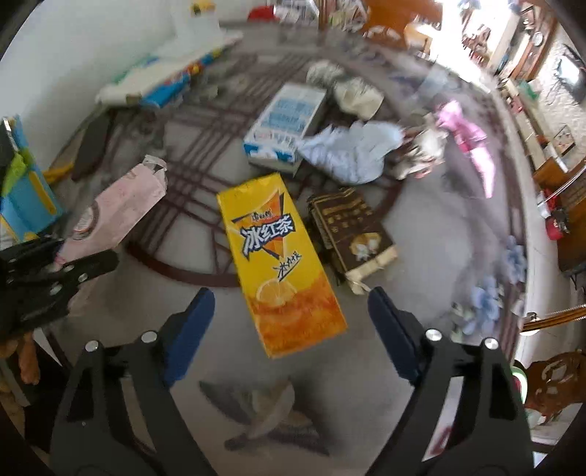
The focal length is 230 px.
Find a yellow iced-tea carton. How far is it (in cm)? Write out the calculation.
Pixel: (278, 260)
Edge pixels: (238, 281), (314, 249)
Apparent size = √((314 - 238)² + (281 - 249)²) = 82 px
Actual size ≈ 5.7 cm
Depth = focal length × actual size / apparent size = 230 × 5.7 / 82 = 16.0 cm
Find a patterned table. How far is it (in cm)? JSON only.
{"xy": [421, 264], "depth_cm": 18.6}
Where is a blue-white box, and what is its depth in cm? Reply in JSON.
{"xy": [286, 125], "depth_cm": 20.1}
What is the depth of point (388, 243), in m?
0.172
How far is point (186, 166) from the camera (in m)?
0.233
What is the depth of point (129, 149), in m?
0.253
